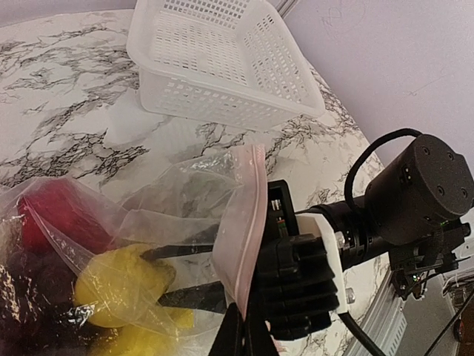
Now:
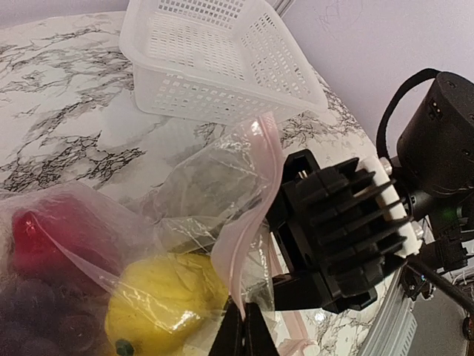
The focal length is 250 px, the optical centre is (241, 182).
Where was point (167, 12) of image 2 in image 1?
[172, 12]
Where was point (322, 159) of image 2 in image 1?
[319, 159]
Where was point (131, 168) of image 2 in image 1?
[135, 165]
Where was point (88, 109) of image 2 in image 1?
[94, 107]
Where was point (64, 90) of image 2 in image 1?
[71, 87]
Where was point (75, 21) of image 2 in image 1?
[82, 18]
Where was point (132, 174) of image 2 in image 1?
[137, 171]
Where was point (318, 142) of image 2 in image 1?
[316, 142]
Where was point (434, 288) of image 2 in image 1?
[425, 288]
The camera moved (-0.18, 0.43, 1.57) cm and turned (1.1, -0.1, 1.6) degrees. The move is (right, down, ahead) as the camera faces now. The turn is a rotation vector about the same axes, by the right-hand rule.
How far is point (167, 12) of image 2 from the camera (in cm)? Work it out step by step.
In image 1: (172, 12)
Lens distortion: too large to triangulate
Estimated depth ≈ 40.0 cm
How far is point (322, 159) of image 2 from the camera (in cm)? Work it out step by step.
In image 1: (319, 159)
Lens distortion: small
Corrected for the turn = (319, 159) rotated by (-1.1, 0.1, -1.6) degrees = (319, 162)
Shift in x = 319 − 322 = -3 px, too small to triangulate
Estimated depth ≈ 43.0 cm
